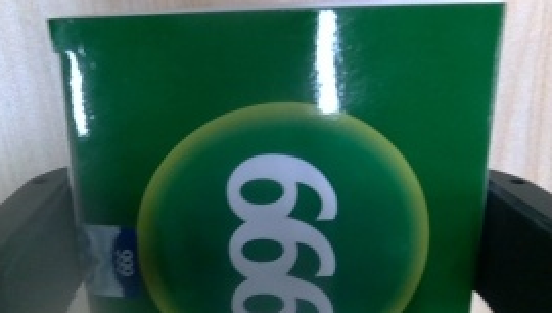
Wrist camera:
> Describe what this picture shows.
A glossy green box with white digits inside a yellow-edged circle is seen close up, with dark gripper fingers on its left and right.
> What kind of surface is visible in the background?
The background is a pale surface with a light wood grain.
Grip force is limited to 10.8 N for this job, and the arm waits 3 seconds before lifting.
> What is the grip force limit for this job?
The grip force limit is 10.8 N.
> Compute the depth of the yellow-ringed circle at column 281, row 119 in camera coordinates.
roughly 0.075 meters
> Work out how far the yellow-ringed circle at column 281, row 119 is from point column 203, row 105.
roughly 0.013 meters
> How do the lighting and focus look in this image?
The image is somewhat soft, and bright light leaves shiny white glare on the glossy surface.
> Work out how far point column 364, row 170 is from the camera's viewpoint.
roughly 0.078 meters
